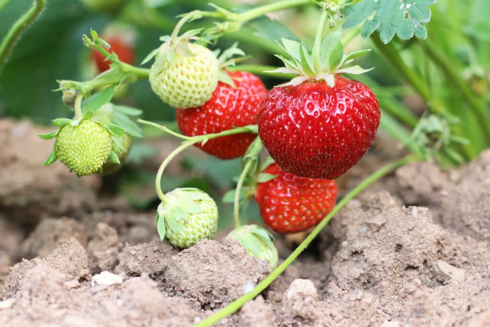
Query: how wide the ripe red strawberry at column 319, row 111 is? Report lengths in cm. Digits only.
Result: 3.4
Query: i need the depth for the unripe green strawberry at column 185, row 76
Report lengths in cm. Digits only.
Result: 24.2
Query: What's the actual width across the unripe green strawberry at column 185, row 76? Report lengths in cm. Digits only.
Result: 1.8
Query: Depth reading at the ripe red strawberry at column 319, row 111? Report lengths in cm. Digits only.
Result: 22.5
